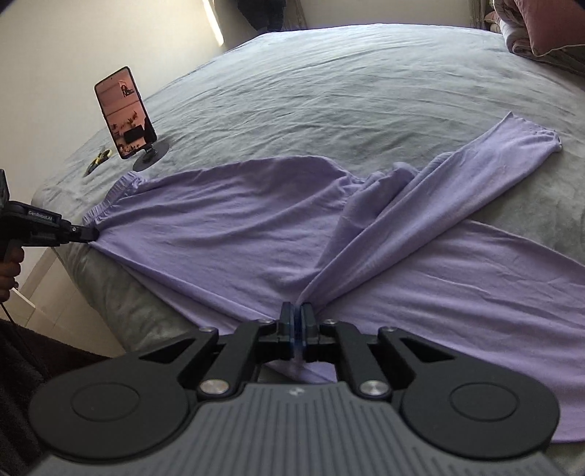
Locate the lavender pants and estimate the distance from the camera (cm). (256, 234), 22 centimeters
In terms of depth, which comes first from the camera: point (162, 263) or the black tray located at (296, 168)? black tray not found
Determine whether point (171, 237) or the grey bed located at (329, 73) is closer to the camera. point (171, 237)
